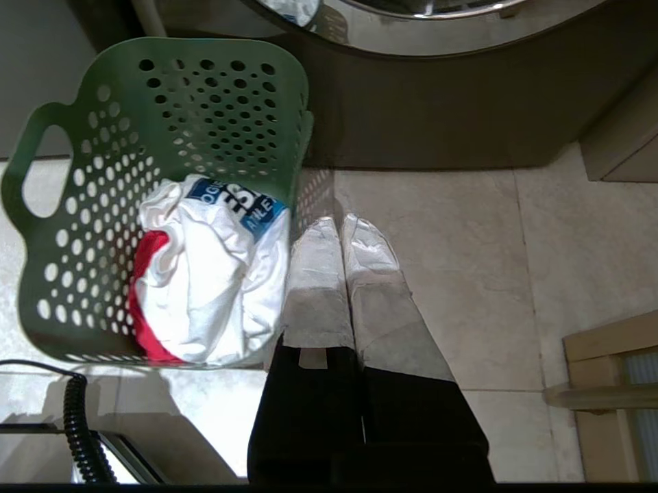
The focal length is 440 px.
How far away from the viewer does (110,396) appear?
0.65 meters

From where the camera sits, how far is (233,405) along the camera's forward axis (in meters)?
0.65

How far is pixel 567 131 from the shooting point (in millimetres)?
707

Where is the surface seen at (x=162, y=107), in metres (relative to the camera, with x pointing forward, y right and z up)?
(0.608, -0.236, 0.197)

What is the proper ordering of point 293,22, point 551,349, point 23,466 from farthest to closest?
point 551,349 > point 293,22 > point 23,466

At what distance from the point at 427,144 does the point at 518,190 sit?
209 millimetres

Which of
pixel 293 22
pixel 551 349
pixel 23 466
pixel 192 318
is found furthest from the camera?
pixel 551 349

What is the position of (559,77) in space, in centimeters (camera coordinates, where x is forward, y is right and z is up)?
(58.4, 29.6, 21.9)

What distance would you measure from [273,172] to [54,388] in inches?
19.02

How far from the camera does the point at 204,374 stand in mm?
668

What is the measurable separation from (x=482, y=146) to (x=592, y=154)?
0.739ft

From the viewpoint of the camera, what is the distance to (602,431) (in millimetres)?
621

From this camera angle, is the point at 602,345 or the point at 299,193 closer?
the point at 602,345

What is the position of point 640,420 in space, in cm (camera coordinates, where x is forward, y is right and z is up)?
(56.7, 38.5, -21.7)

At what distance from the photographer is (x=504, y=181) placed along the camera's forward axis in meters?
0.81

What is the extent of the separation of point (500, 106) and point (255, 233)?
0.39 m

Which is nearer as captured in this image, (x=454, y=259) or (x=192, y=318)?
(x=192, y=318)

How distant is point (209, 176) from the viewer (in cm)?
75.5

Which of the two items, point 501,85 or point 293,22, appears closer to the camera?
point 293,22

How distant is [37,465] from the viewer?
405mm

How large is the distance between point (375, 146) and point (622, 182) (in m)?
0.46

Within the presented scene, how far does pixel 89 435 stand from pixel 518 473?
58.2 centimetres

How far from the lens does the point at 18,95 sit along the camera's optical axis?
2.041ft
